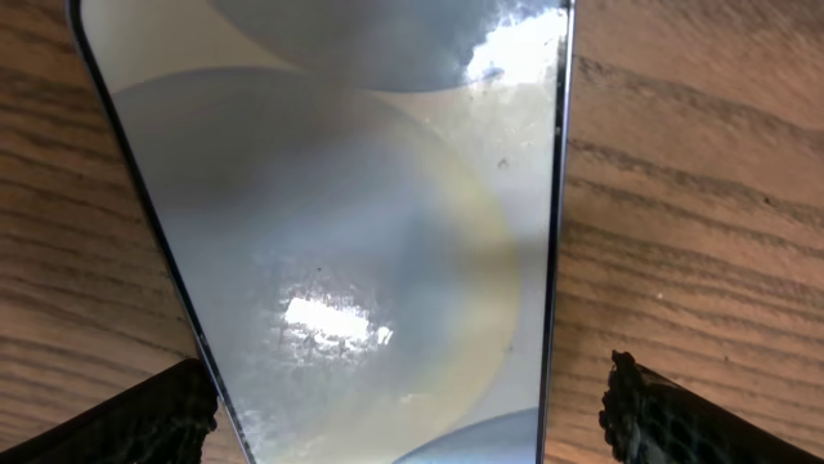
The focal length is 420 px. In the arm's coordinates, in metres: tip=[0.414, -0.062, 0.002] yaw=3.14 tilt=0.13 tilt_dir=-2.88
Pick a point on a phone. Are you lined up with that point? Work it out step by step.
Phone: at (341, 128)
Spot straight below the gripper: (404, 352)
Gap right in the image ~ -0.012 m
Gap up in the image ~ 0.055 m
Image right, in the arm's axes = (cos(yaw), sin(yaw)) = (cos(3.14), sin(3.14)) = (-1.000, 0.002)
Image up, in the arm's axes = (-sin(yaw), cos(yaw)) = (-0.002, -1.000)
Move = gap right * image right + gap up * image up = -0.012 * (-1.000, 0.002) + 0.055 * (-0.002, -1.000) = (0.012, -0.055) m
Goal = tip + move = (0.414, -0.062) + (0.012, -0.055) = (0.426, -0.117) m
Length of the move = sqrt(0.012**2 + (-0.055)**2) = 0.056 m
Lined up (within 0.02 m)? 0.056 >= 0.02, so no
